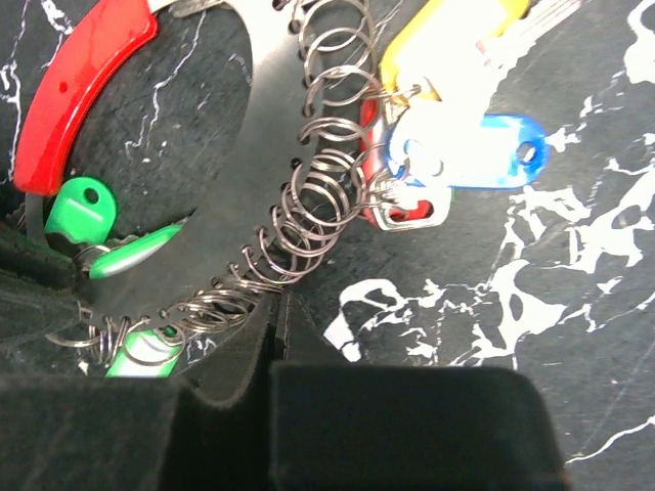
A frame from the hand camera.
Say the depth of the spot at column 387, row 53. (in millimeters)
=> About 130 mm
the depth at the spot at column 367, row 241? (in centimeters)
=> About 15.2 cm
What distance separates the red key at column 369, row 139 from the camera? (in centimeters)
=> About 13.8 cm
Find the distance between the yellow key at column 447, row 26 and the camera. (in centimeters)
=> About 12.6 cm
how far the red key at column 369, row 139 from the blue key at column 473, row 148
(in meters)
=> About 0.031 m
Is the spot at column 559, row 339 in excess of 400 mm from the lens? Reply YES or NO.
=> NO
